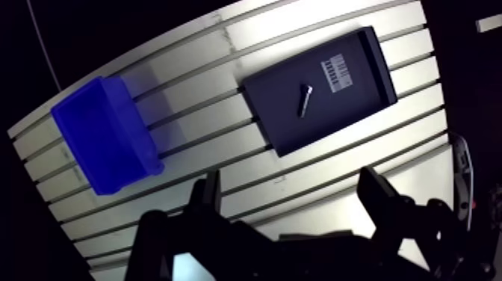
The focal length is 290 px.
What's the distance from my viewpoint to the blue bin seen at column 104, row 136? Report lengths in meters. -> around 0.440 meters
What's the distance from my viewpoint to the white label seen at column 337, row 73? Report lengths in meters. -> around 0.405 meters
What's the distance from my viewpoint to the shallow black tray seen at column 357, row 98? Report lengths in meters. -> around 0.416 meters
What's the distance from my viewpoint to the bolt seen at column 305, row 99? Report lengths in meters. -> around 0.408 meters
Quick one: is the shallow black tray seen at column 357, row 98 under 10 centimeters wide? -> no
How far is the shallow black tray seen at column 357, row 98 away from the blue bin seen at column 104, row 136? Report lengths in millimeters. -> around 413 millimeters
